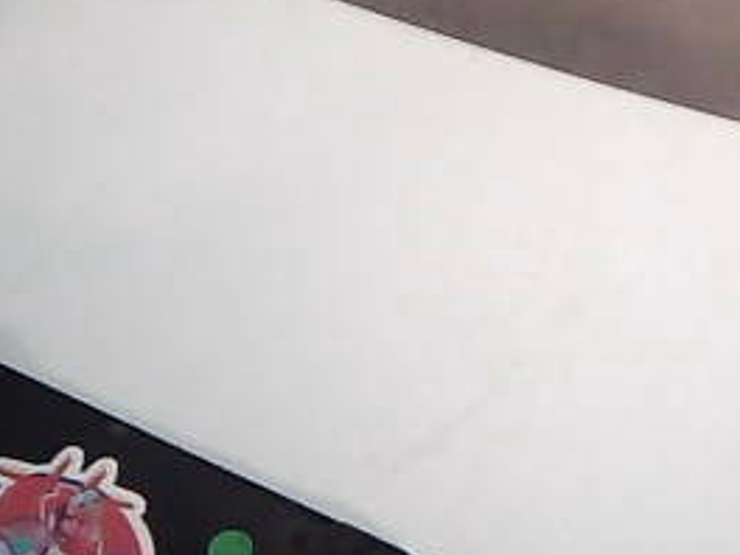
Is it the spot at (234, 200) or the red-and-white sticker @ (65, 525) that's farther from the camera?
Of the spot at (234, 200) and the red-and-white sticker @ (65, 525), the one farther from the camera is the spot at (234, 200).
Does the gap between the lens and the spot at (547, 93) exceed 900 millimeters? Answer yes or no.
No.
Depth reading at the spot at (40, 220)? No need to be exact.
The scene depth at the spot at (40, 220) is 378 millimeters.
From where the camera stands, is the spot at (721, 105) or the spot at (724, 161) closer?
Of the spot at (721, 105) and the spot at (724, 161), the lower depth value goes to the spot at (724, 161).
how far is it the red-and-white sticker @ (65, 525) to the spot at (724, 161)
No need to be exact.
The distance from the red-and-white sticker @ (65, 525) to the spot at (724, 161) is 209 millimeters.
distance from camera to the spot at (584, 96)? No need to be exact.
The depth of the spot at (584, 96) is 386 millimeters.
